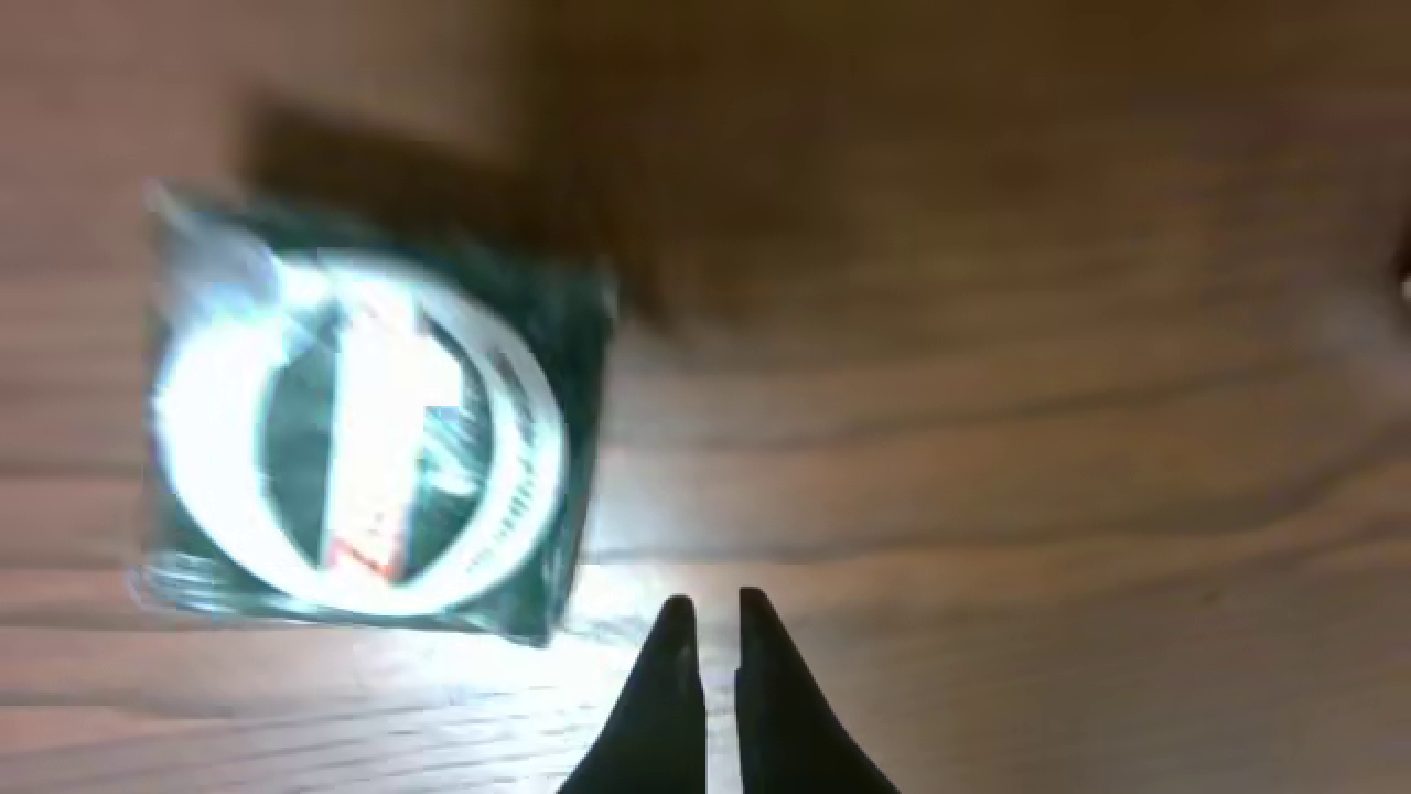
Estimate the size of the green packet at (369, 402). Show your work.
Physical span ≈ 6.1 cm
Endpoints: (347, 623), (386, 235)
Span in the image = √((386 − 347)² + (623 − 235)²) = 390 px
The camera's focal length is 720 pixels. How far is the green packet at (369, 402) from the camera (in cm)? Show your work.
Depth = focal length × physical span ÷ span in the image = 720 × 6.1 ÷ 390 = 11.3 cm
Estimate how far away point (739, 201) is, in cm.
12.9
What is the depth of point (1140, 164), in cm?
13.7
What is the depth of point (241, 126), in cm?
11.5
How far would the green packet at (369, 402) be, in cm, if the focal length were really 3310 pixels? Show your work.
Depth = focal length × physical span ÷ span in the image = 3310 × 6.1 ÷ 390 = 51.8 cm
